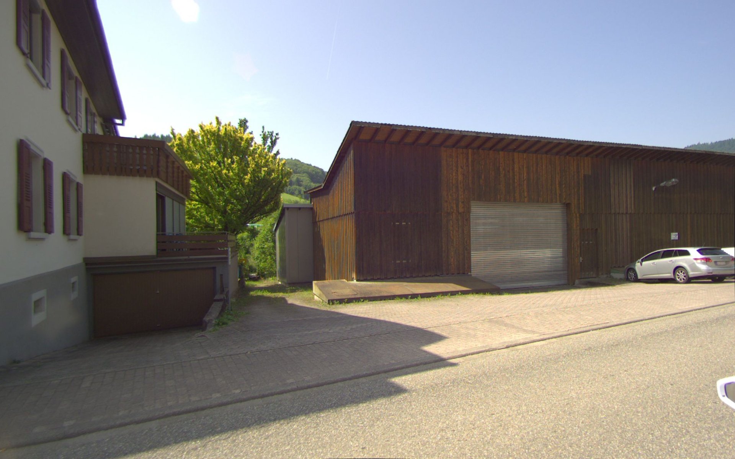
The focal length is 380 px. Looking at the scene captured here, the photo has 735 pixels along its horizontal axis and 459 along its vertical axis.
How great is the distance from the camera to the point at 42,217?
7.71 m

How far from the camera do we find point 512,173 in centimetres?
1909

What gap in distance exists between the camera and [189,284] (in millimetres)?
13687

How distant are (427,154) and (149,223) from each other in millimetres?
11646

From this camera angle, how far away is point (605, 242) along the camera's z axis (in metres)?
21.4

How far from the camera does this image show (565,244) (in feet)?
67.2

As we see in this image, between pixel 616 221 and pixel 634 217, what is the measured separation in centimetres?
150

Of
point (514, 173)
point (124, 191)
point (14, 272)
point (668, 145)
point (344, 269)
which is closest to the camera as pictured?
point (14, 272)

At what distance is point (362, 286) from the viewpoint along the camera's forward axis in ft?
48.8

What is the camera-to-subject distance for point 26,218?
22.5ft

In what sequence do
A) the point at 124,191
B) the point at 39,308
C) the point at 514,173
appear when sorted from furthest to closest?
the point at 514,173 > the point at 124,191 > the point at 39,308

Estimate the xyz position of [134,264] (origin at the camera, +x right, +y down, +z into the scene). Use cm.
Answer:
(-794, 104, 1272)

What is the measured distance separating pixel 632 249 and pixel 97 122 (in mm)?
27891

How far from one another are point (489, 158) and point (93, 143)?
16169mm

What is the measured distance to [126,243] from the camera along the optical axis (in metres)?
12.6

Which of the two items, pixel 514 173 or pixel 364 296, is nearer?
pixel 364 296

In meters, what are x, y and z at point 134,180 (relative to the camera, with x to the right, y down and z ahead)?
(-7.96, -1.68, 12.73)

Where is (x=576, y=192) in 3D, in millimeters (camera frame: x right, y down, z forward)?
(11193, -2070, 20462)

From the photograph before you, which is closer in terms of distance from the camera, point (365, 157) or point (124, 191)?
point (124, 191)

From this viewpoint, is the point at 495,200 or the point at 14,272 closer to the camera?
the point at 14,272

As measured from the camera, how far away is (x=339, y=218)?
1846cm

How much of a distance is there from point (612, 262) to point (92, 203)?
80.9ft

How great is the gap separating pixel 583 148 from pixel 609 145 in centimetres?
123
